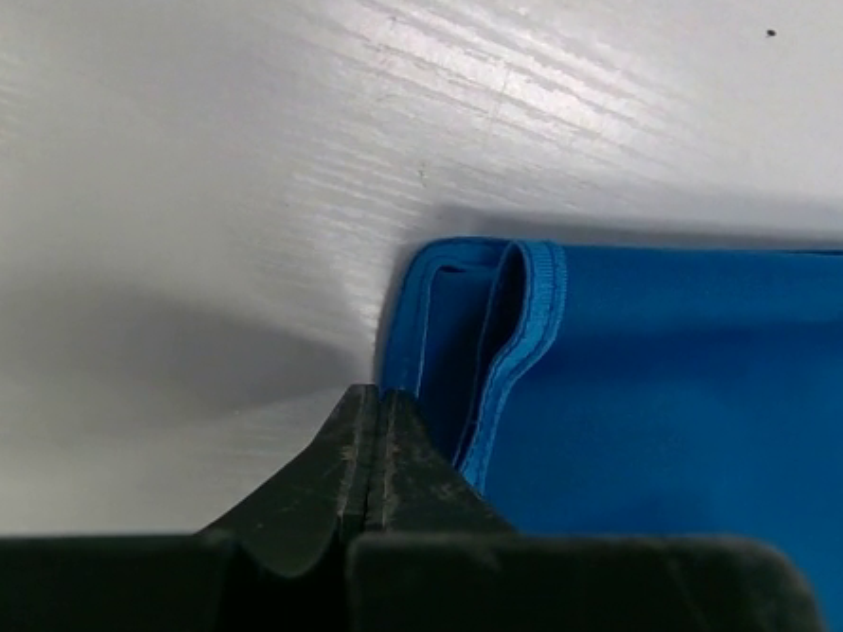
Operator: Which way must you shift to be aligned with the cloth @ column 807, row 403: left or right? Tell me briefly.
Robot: Right, judging by the image.
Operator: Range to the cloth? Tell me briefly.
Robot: Somewhere near 207 mm.
